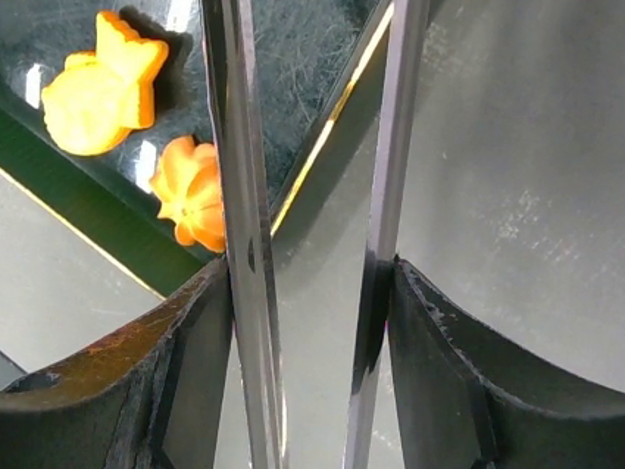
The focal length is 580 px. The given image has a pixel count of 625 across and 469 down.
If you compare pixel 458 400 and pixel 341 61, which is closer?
pixel 458 400

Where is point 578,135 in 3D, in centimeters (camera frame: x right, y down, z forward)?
(7.5, -2.8, 15.8)

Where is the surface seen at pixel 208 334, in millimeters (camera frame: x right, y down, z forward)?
(-20, 19, 114)

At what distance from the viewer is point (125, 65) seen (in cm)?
19.5

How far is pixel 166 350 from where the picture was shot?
0.090 metres

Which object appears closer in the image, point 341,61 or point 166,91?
point 341,61

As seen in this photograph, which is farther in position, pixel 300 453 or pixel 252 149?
pixel 300 453

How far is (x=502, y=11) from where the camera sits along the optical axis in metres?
0.152

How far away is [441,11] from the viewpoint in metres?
0.158

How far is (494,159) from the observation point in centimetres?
17.1

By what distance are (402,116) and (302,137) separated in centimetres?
6.2

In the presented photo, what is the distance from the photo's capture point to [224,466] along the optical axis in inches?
12.34

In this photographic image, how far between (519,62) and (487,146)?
1.04 inches

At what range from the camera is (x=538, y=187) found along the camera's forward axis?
0.169 m

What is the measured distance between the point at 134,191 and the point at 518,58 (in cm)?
16.0

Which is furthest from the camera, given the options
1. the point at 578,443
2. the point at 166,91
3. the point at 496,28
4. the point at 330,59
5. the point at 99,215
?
the point at 99,215

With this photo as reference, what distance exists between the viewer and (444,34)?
161mm

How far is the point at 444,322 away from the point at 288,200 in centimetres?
9.0

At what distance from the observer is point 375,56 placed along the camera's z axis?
0.172m

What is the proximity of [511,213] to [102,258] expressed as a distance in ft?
0.633

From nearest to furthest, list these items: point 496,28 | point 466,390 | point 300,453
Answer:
point 466,390 < point 496,28 < point 300,453

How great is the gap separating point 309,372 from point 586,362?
111 mm

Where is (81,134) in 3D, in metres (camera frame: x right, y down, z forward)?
(-0.084, -0.037, 0.210)
